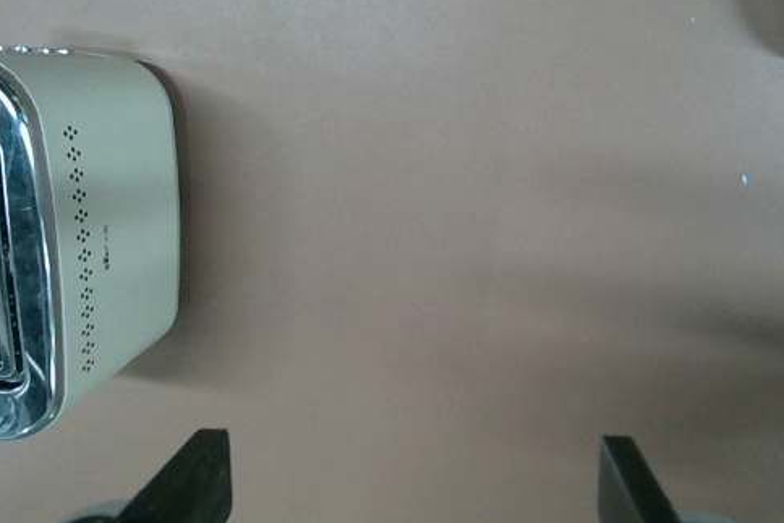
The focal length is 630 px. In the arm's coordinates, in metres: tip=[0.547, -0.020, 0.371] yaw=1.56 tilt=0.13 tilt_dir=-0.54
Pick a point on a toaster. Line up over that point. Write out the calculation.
Toaster: pixel (44, 261)
Going straight down, the gripper lands at: (473, 216)
Gap right in the image ≈ -0.251 m
Gap up in the image ≈ 0.005 m, after correcting for the viewing angle (in raw pixels, the point is below the landing spot)
Image right, in the arm's axes = (cos(yaw), sin(yaw)) = (cos(1.56), sin(1.56)) = (0.011, 1.000)
Image up, in the arm's axes = (-sin(yaw), cos(yaw)) = (-1.000, 0.011)
Move = gap right × image right + gap up × image up = -0.251 × (0.011, 1.000) + 0.005 × (-1.000, 0.011) = (-0.008, -0.251) m
New position = tip + move = (0.547, -0.020) + (-0.008, -0.251) = (0.539, -0.271) m
Length of the move = √((-0.008)² + (-0.251)²) = 0.251 m
Lined up to begin with (within 0.02 m)? 0.251 ≥ 0.02, so no
